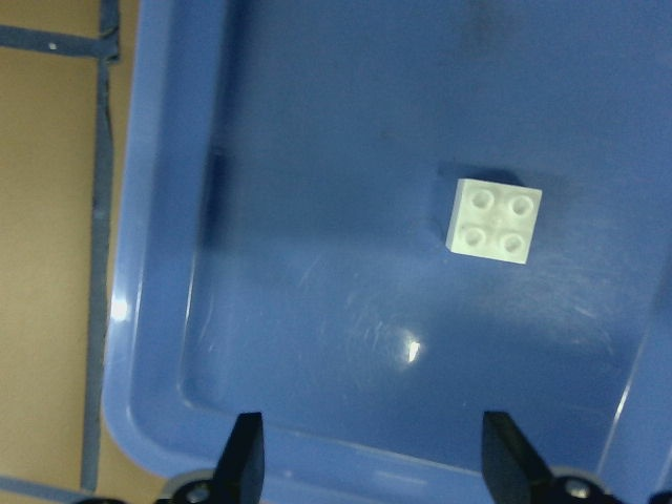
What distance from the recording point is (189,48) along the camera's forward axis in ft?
0.68

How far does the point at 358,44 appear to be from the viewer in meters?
0.22

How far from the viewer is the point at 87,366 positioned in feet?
0.85

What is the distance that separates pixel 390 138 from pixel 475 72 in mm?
46

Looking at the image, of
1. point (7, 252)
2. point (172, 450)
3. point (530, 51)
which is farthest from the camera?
point (7, 252)

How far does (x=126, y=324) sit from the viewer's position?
221 mm

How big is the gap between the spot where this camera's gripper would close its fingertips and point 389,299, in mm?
83

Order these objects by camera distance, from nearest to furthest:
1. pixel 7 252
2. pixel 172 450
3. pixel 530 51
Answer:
pixel 530 51 → pixel 172 450 → pixel 7 252

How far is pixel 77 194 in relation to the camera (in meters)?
0.24

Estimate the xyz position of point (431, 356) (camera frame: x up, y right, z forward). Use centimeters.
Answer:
(-5.0, 4.5, 23.7)

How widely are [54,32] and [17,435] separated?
0.22 m

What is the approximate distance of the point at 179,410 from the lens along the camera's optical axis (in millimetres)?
249

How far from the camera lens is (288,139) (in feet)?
0.74

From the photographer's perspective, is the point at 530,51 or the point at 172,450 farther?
the point at 172,450

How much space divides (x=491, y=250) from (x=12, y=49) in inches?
9.68

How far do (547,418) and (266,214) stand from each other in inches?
6.63

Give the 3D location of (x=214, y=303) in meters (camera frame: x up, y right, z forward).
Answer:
(-0.025, -0.062, 0.245)

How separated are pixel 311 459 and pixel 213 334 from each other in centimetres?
7.9

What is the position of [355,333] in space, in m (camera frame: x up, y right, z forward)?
(-0.039, 0.008, 0.240)

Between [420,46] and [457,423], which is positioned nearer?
[420,46]

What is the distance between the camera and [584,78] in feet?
0.68

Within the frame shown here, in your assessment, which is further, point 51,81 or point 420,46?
point 51,81

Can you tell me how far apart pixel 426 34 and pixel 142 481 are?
27.2cm

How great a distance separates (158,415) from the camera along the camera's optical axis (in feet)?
0.78

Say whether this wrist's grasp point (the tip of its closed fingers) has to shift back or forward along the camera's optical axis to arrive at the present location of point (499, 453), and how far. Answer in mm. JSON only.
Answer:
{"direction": "back", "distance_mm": 26}

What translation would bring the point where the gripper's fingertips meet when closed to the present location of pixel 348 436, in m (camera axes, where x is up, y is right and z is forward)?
(-0.036, -0.008, 0.089)

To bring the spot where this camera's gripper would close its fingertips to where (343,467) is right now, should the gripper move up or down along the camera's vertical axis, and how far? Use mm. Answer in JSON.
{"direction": "down", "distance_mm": 47}
